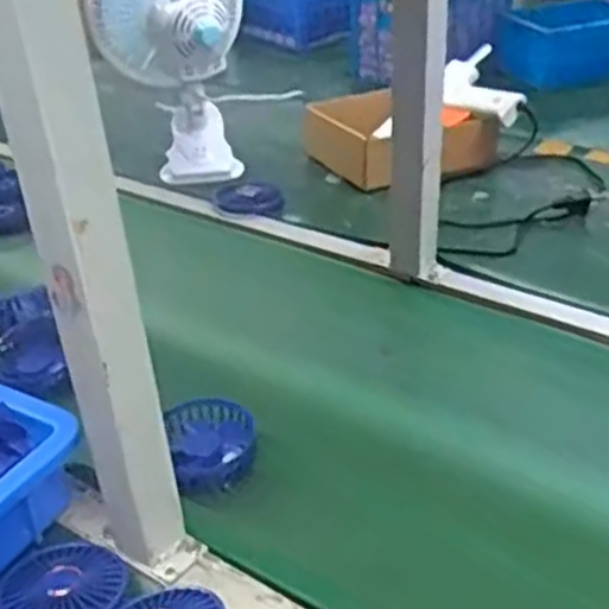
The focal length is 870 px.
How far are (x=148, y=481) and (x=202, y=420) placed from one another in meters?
0.138

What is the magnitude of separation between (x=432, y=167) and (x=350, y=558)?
1.316 feet

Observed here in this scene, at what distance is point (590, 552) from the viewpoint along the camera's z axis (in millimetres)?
704

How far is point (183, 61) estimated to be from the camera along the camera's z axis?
1127 mm

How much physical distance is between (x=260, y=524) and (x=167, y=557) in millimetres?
94

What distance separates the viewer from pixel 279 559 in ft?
2.235

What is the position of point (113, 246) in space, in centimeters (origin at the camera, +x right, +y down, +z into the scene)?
(-11.4, -3.5, 51.6)

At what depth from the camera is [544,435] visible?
2.492 feet

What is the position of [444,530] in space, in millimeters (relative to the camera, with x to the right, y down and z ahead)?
(115, 185, 719)

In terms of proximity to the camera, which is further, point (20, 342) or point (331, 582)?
point (20, 342)

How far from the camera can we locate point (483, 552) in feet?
2.334

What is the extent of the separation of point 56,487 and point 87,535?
0.158ft

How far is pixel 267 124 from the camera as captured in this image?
4.169ft

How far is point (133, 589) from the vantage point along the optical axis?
1.994ft

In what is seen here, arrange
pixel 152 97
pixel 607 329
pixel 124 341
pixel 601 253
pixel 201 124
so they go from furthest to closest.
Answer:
pixel 152 97, pixel 201 124, pixel 601 253, pixel 607 329, pixel 124 341

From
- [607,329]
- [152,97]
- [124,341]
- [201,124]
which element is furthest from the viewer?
[152,97]

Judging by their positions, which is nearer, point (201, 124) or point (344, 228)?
point (344, 228)

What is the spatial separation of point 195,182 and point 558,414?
598 millimetres

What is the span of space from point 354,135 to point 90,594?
27.15 inches

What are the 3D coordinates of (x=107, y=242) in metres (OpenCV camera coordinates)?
(-0.116, -0.036, 0.511)

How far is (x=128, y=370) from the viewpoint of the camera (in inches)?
21.92

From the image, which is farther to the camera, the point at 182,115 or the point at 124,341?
the point at 182,115

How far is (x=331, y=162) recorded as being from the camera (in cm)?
114.9
